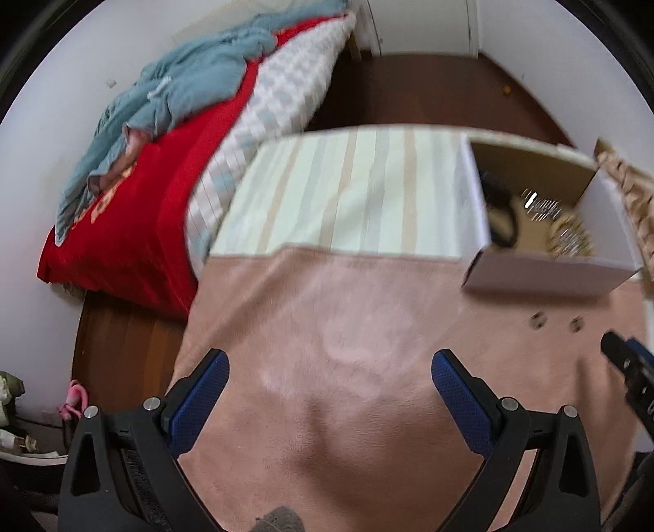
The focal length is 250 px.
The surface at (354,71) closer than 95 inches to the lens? Yes
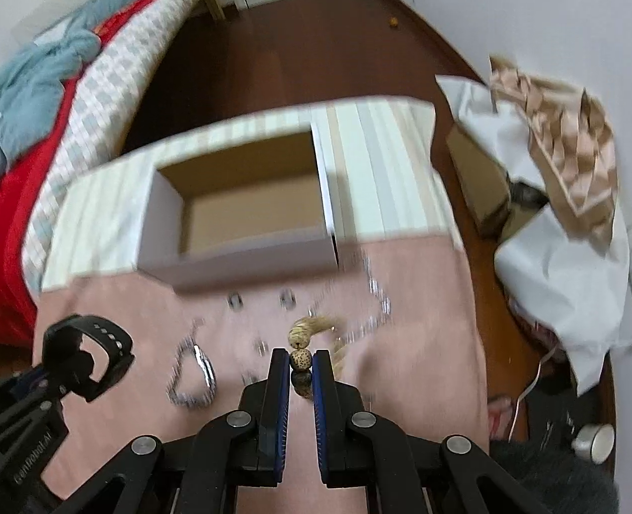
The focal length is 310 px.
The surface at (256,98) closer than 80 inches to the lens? Yes
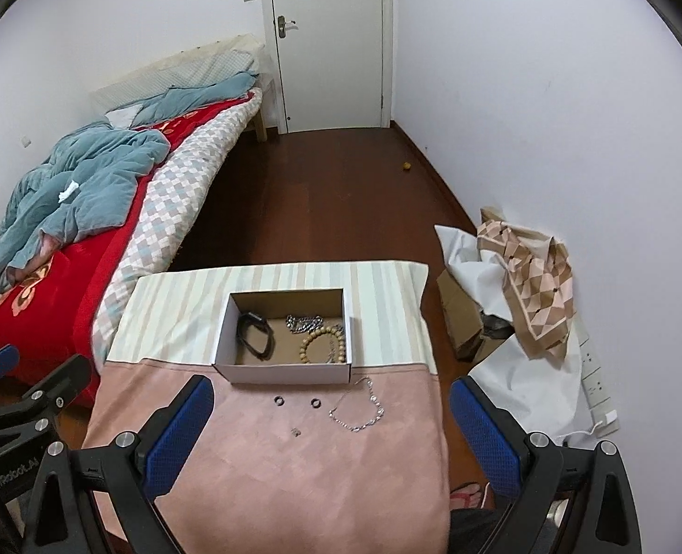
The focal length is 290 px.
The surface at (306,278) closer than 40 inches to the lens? Yes
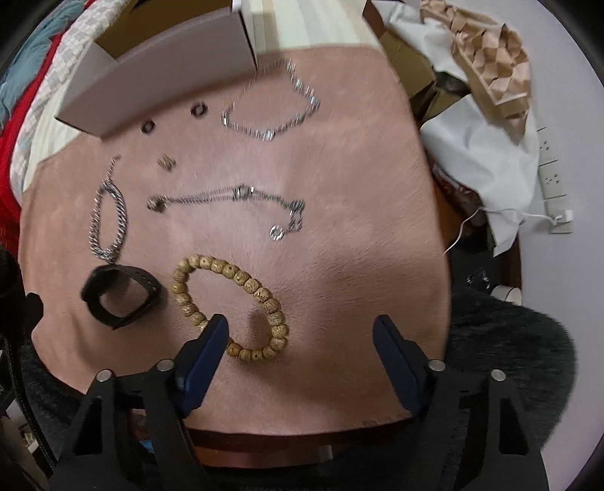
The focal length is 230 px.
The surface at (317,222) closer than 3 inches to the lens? No
